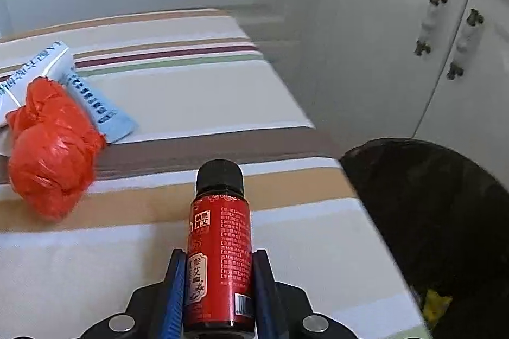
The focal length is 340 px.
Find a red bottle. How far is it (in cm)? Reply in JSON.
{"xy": [220, 251], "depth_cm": 10.9}
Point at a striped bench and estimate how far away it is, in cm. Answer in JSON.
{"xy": [111, 251], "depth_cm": 14.4}
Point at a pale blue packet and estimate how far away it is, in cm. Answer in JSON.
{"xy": [103, 105], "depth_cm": 20.6}
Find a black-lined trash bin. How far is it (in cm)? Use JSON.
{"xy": [453, 262], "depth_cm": 33.2}
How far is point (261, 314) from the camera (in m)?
0.088
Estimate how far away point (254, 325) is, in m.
0.099
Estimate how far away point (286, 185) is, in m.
0.175
